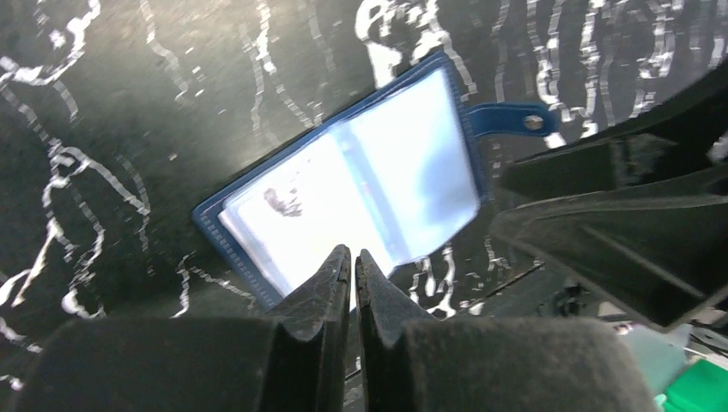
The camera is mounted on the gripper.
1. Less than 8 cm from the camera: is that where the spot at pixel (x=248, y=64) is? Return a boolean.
false
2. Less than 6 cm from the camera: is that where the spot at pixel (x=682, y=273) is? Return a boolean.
false
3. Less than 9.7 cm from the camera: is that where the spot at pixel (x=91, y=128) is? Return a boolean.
false
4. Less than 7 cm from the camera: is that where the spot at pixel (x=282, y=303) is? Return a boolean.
false
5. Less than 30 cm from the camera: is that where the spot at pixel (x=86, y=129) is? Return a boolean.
true
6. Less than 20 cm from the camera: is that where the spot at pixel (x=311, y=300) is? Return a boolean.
true
